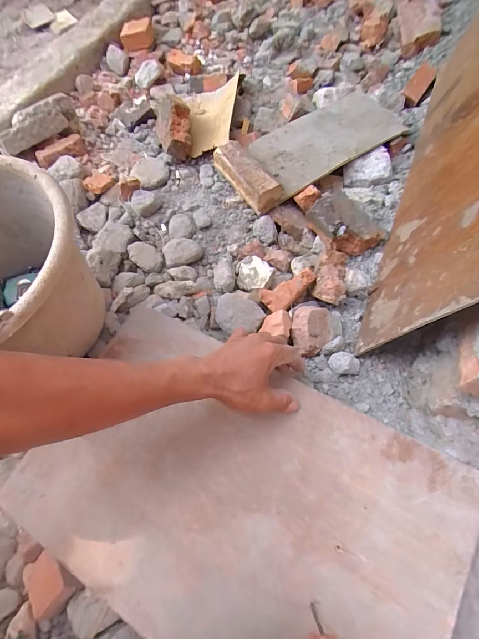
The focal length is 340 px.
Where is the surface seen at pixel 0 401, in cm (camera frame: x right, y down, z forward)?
(-17.7, 6.1, 24.9)

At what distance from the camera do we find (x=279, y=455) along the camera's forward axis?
38.7 cm

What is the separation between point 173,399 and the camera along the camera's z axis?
327 mm

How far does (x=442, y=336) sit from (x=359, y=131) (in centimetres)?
48.5

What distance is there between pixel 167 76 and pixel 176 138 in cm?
33.3

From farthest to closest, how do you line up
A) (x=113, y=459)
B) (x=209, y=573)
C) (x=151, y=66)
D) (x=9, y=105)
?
(x=151, y=66) > (x=9, y=105) > (x=113, y=459) > (x=209, y=573)

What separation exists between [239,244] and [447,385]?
394 mm

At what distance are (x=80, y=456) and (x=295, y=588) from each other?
0.280 meters

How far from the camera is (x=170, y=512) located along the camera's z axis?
375 mm

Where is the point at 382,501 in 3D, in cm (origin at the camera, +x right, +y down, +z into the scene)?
(15.0, 19.1, 35.3)

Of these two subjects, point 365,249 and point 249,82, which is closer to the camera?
point 365,249

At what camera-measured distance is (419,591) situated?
1.042 feet

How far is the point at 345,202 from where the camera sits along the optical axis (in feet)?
1.909

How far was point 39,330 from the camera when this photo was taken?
0.360 m

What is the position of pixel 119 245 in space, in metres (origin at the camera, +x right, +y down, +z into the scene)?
(-0.216, -0.133, 0.605)

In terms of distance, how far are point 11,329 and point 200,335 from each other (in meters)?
0.213

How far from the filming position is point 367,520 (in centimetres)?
34.8

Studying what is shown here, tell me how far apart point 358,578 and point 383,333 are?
262mm

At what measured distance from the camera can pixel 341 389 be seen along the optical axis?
453 millimetres

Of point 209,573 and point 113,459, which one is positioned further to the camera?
point 113,459

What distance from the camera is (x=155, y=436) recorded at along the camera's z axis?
1.353 ft

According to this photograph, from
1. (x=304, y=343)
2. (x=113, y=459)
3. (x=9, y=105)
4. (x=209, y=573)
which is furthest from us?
(x=9, y=105)

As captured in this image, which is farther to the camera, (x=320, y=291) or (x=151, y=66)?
(x=151, y=66)
